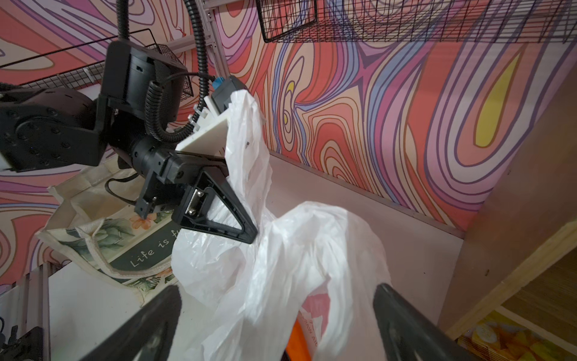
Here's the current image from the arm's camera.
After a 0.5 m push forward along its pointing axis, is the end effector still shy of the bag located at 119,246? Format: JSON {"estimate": false}
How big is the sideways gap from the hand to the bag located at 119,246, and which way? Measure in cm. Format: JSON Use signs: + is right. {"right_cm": -28.0}
